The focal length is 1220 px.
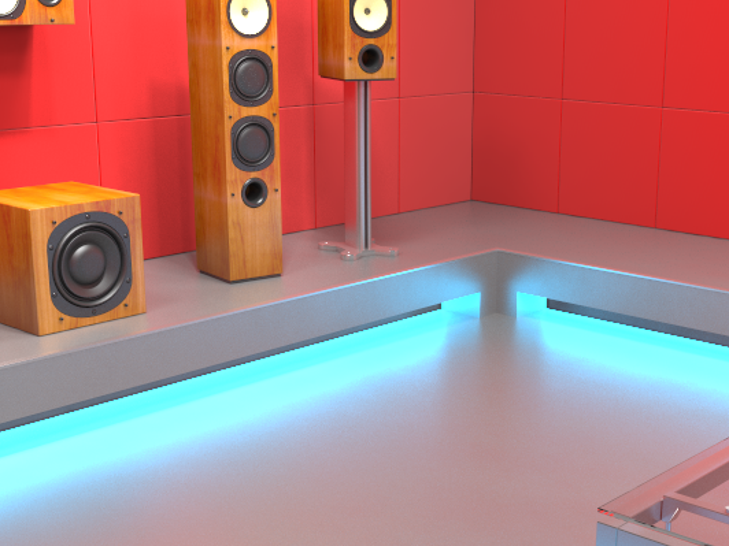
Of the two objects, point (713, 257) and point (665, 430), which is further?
point (713, 257)

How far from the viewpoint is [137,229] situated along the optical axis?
143 inches

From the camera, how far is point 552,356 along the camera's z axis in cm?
410

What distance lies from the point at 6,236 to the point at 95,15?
1.00 m

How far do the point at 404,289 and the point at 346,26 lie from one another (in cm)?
93

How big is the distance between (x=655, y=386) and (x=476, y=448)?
804 millimetres

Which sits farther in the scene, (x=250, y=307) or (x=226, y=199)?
(x=226, y=199)

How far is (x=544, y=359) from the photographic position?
160 inches

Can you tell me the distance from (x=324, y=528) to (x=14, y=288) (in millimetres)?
1268

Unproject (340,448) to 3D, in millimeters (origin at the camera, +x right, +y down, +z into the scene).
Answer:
(-64, 474, 3279)

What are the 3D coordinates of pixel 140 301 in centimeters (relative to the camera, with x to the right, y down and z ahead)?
(-67, 9, 368)

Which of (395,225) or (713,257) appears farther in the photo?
(395,225)

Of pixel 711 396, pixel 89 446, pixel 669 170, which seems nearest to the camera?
pixel 89 446

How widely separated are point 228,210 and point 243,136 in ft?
0.80

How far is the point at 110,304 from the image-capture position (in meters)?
3.61

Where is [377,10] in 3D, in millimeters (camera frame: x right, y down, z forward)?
(48, -917, 4301)

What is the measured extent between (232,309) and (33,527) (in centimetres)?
108

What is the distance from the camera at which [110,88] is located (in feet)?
13.8

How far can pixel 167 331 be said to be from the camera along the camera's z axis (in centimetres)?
355

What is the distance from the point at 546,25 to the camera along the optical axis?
5253 mm

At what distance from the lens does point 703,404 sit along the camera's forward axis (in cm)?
360

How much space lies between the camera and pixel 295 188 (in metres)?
4.89

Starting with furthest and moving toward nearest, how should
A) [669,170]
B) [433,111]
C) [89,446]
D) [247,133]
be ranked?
[433,111] → [669,170] → [247,133] → [89,446]
